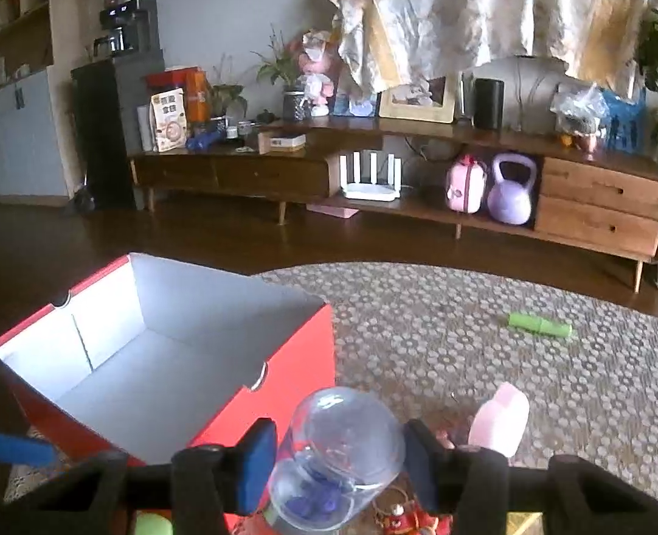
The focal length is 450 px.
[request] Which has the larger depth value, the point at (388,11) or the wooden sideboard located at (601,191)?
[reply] the point at (388,11)
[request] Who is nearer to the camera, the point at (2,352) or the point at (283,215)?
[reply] the point at (2,352)
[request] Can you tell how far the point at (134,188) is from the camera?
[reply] 2.34 m
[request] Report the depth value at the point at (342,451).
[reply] 0.12 m
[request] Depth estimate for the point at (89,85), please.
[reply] 2.15 m
